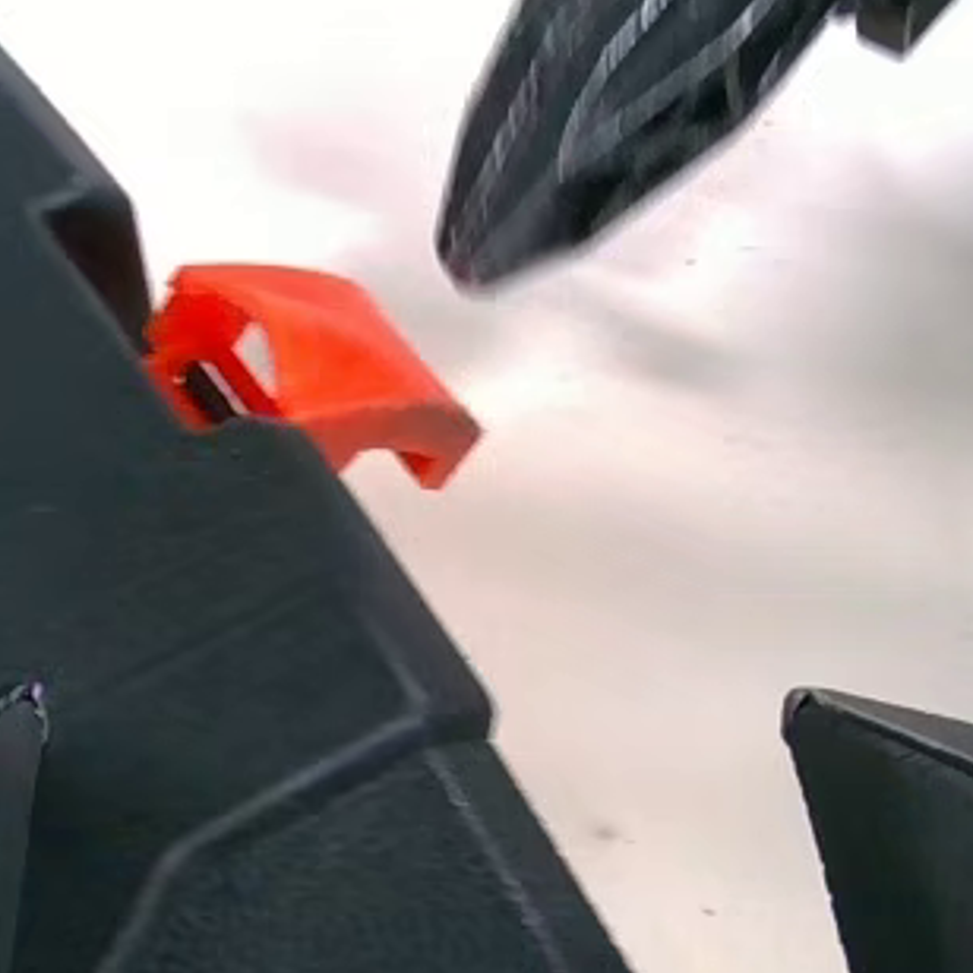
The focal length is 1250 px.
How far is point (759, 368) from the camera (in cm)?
21.2
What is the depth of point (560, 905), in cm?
10.1
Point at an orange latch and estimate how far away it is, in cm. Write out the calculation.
Pixel: (336, 371)
Endpoints: (155, 319), (461, 409)
Size in pixels = √((461 - 155)² + (409 - 319)²) = 319 px
True size ≈ 3.6 cm
Distance = focal length · true size / size in pixels = 1250 · 3.6 / 319 = 14.1 cm
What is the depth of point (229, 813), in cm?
10.2
